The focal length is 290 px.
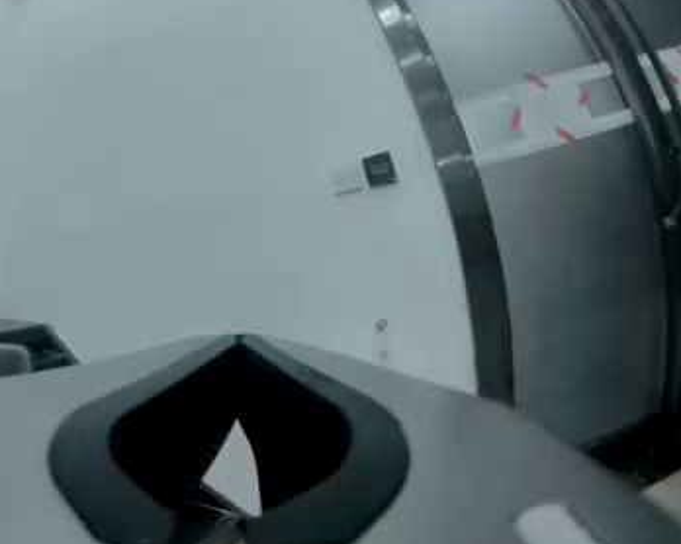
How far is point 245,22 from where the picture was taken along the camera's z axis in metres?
0.841

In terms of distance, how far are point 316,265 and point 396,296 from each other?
0.820 feet

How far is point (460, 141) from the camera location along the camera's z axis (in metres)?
0.808

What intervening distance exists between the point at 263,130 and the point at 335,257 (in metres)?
0.488

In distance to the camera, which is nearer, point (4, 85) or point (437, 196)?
point (437, 196)

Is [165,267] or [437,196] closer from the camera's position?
[437,196]

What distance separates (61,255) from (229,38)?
1325 mm

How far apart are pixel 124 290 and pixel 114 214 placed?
0.334 metres

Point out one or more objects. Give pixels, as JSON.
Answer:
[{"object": "metal lift door", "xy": [562, 182]}]

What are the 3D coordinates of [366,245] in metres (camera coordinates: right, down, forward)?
(0.078, -0.076, 0.896)

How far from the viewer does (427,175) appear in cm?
85.5

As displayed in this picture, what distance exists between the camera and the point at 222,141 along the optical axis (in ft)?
2.979

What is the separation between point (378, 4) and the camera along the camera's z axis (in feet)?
2.530

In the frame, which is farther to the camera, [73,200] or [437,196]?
[73,200]

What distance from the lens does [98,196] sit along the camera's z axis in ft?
3.242

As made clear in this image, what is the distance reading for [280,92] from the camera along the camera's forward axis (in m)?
0.868

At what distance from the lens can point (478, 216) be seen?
0.814m

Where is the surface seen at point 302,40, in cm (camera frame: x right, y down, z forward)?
(-8.8, -80.5, 83.6)
